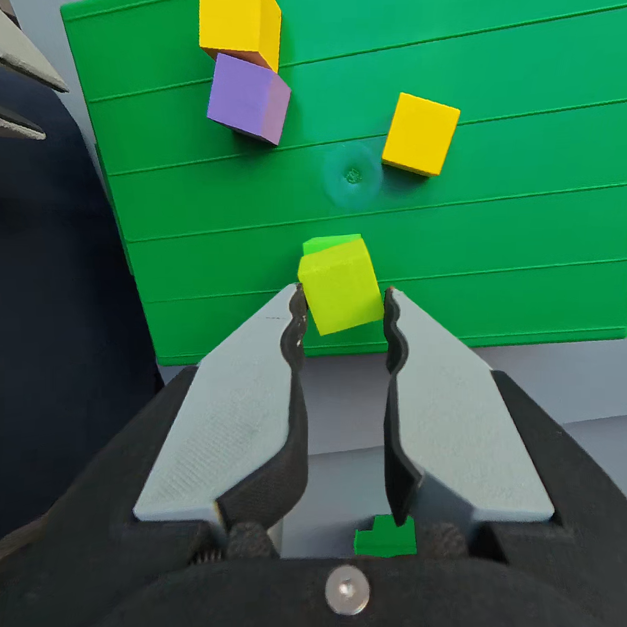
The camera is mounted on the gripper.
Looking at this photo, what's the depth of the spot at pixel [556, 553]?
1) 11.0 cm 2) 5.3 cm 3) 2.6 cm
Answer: 2)
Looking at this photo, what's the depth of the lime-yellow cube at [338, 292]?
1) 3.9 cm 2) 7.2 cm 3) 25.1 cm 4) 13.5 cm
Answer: 4)
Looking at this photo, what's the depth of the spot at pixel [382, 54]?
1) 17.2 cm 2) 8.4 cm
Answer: 1)
